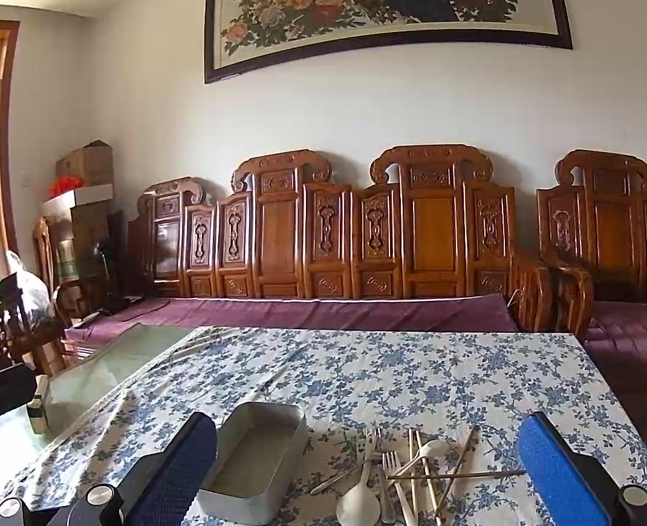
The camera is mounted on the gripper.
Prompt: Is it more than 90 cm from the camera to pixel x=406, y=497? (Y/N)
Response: N

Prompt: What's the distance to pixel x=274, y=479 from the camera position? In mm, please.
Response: 403 mm

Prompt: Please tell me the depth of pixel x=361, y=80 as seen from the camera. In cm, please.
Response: 157.3 cm

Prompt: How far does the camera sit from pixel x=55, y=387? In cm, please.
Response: 77.8 cm

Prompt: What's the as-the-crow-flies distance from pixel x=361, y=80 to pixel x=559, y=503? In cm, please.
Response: 176.3 cm

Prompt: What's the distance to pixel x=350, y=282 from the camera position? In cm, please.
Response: 162.4 cm

